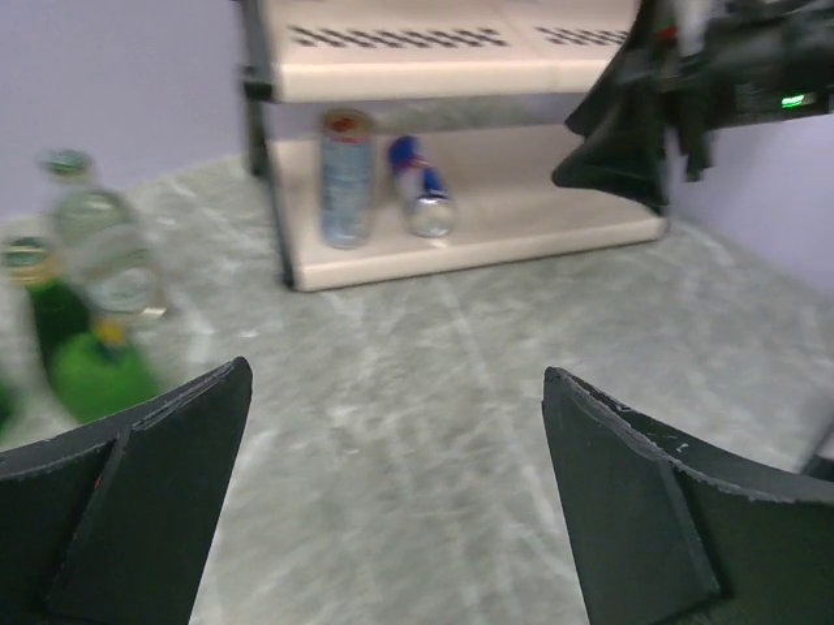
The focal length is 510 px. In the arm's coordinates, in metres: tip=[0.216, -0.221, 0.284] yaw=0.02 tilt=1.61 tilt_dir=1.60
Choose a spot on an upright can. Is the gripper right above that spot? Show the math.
Upright can: at (345, 176)
Where the gripper would land: (349, 603)
Gap right in the picture ≈ -0.042 m
Gap up in the picture ≈ 0.334 m
Picture right, in the arm's axes = (cos(yaw), sin(yaw)) = (cos(0.02), sin(0.02)) = (1.000, 0.020)
Picture up, in the arm's axes = (-sin(yaw), cos(yaw)) = (-0.020, 1.000)
Move = gap right * picture right + gap up * picture up = -0.042 * (1.000, 0.020) + 0.334 * (-0.020, 1.000) = (-0.049, 0.333) m
Target = tip + move = (0.216, -0.221) + (-0.049, 0.333) = (0.167, 0.112) m
Distance to move = sqrt((-0.049)^2 + 0.333^2) = 0.337 m
Lined up (within 0.02 m)? 0.337 >= 0.02, so no
